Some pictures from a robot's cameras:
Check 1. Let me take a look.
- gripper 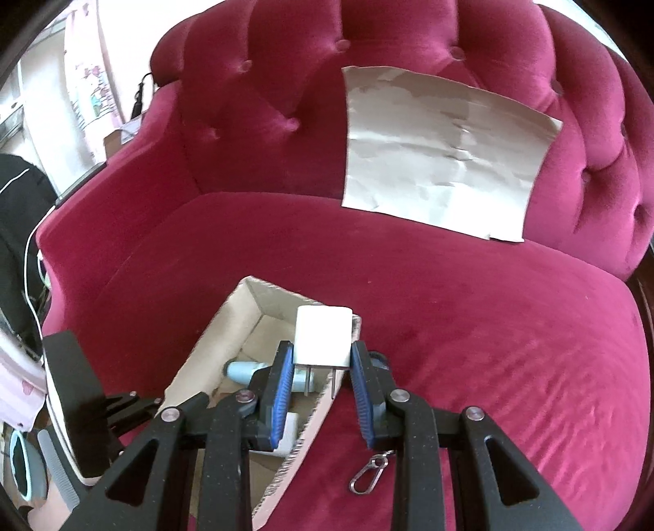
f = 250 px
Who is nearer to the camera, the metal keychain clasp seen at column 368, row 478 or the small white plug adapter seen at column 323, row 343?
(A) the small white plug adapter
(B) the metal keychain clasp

A

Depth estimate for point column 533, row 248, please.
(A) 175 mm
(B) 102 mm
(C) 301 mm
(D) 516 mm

C

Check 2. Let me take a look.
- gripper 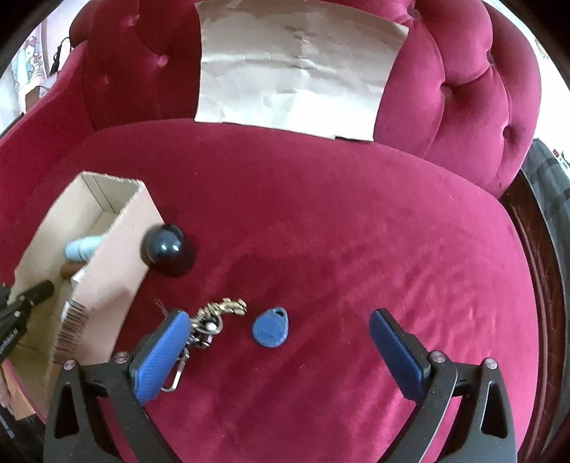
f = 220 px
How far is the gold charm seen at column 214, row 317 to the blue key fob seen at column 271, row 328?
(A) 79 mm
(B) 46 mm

B

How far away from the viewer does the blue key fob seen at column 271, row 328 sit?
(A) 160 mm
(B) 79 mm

A

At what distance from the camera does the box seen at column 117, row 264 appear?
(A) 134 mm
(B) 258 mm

A

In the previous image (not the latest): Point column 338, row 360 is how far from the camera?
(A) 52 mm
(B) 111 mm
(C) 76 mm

B

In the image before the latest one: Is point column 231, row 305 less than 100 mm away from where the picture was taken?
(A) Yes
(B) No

B

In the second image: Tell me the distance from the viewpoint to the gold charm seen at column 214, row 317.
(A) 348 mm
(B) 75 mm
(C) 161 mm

C

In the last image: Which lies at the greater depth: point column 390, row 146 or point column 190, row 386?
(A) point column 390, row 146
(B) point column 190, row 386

A

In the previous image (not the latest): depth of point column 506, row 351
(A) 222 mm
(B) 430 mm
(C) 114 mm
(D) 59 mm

A

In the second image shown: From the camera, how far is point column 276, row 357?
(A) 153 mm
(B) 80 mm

A

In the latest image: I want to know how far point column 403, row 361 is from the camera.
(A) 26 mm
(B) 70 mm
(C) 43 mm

B

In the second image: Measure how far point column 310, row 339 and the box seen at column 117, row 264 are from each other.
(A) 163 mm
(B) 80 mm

A

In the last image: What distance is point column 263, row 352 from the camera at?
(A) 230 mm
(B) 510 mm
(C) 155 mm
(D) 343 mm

C

